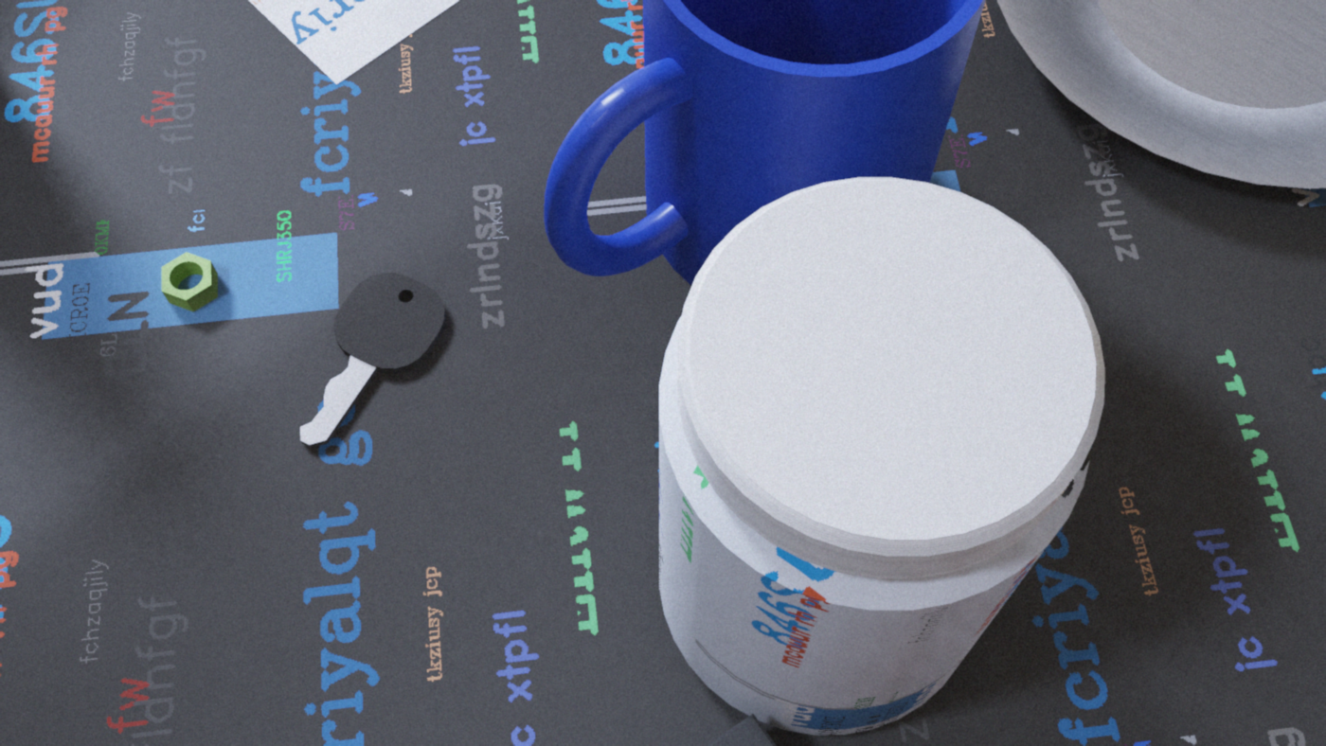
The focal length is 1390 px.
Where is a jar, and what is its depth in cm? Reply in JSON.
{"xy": [865, 446], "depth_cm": 21.8}
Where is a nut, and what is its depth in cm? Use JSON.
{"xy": [184, 271], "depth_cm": 36.9}
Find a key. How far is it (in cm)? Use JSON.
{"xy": [377, 343], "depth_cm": 35.9}
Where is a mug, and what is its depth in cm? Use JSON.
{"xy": [759, 116], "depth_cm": 29.3}
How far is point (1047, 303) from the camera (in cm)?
23.0
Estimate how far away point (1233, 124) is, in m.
0.382
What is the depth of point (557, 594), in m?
0.332
